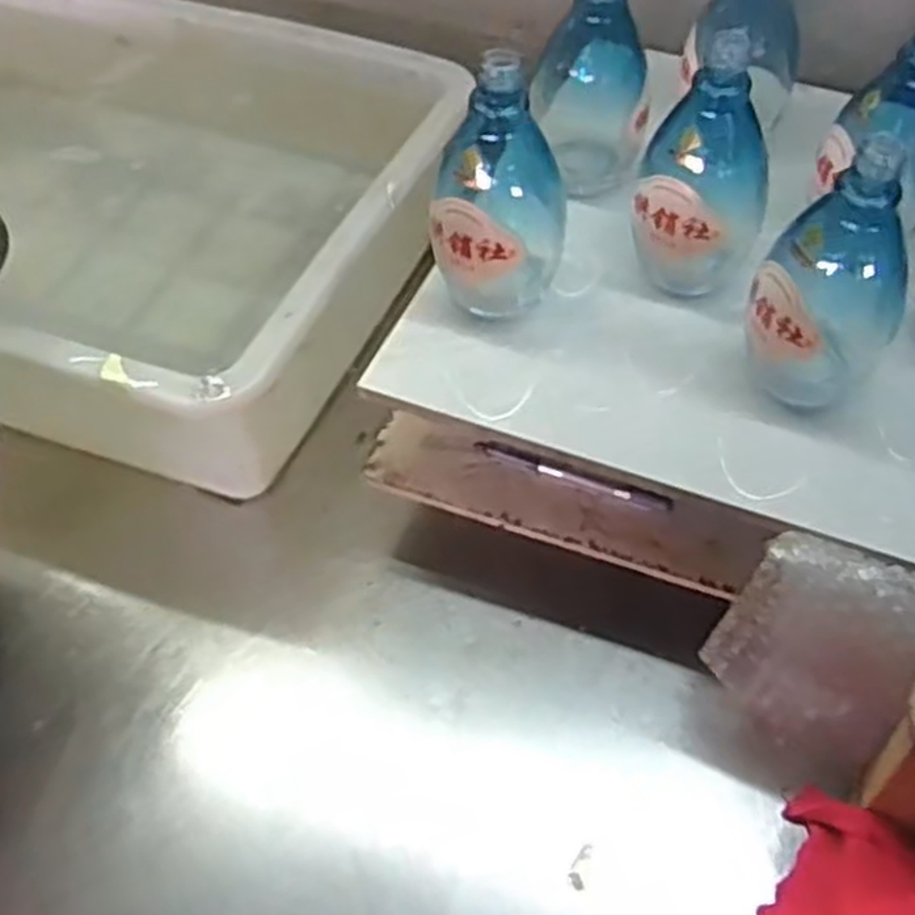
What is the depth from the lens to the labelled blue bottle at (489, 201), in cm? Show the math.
Opposite edges: (498, 49), (498, 321)
Real span across the line of sight ≈ 14.3 cm
Apparent span = 321 − 49 = 272 px
Focal length ≈ 930 px
Distance from the camera = focal length × real span ÷ apparent span = 930 × 14.3 ÷ 272 = 48.9 cm
